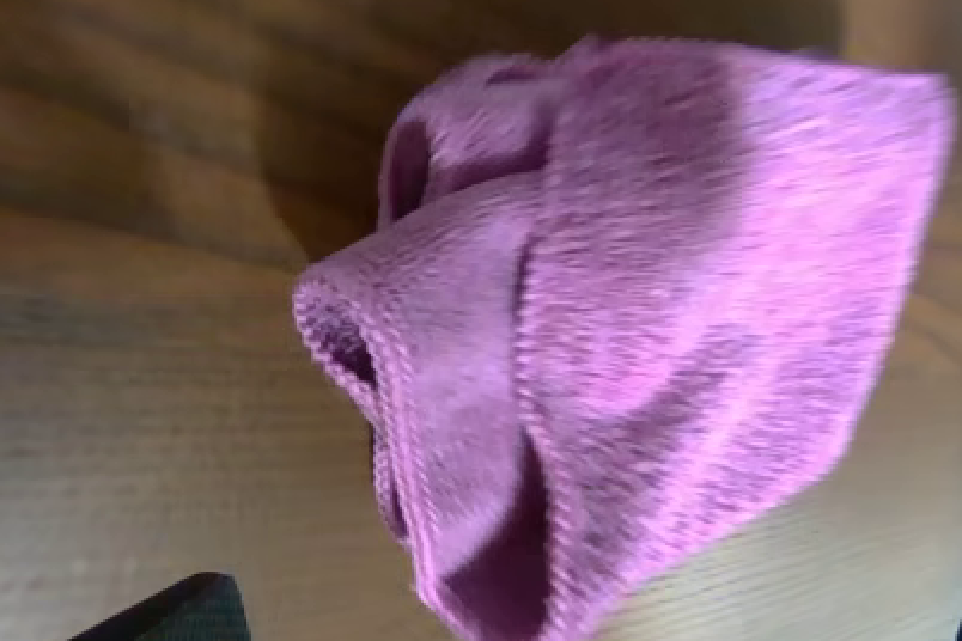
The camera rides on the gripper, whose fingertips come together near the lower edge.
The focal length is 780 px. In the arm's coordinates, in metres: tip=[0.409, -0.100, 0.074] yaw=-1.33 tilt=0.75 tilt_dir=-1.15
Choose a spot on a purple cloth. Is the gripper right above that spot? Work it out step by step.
Purple cloth: at (601, 321)
Going straight down, the gripper lands at: (431, 504)
Gap right in the image ≈ 0.033 m
Gap up in the image ≈ 0.023 m
Image right, in the arm's axes = (cos(yaw), sin(yaw)) = (cos(-1.33), sin(-1.33)) = (0.238, -0.971)
Image up, in the arm's axes = (-sin(yaw), cos(yaw)) = (0.971, 0.238)
Move = gap right · image right + gap up · image up = 0.033 · (0.238, -0.971) + 0.023 · (0.971, 0.238) = (0.030, -0.027) m
Target = tip + move = (0.409, -0.100) + (0.030, -0.027) = (0.439, -0.127) m
Length of the move = √(0.030² + (-0.027)²) = 0.040 m
Lined up (within 0.02 m)? 0.040 ≥ 0.02, so no
